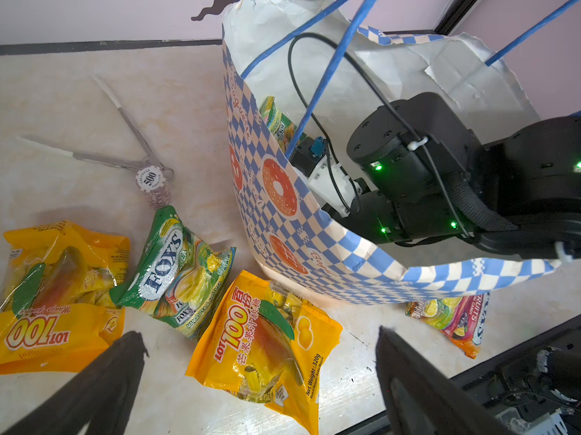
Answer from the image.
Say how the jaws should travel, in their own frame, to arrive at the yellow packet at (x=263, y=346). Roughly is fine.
Right by 1cm / down by 18cm / forward by 13cm.
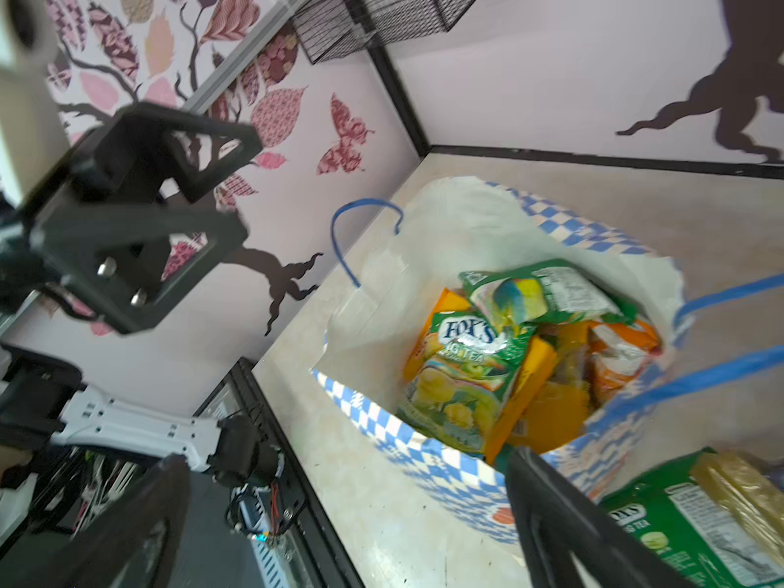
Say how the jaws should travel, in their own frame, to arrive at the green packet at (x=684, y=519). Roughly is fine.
Right by 29cm / down by 22cm / forward by 11cm.
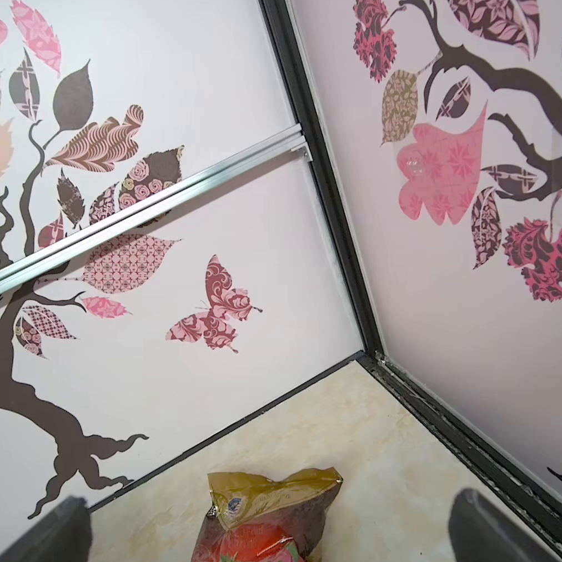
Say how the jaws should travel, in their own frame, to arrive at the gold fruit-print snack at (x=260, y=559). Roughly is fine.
Left by 1cm / down by 35cm / forward by 20cm.
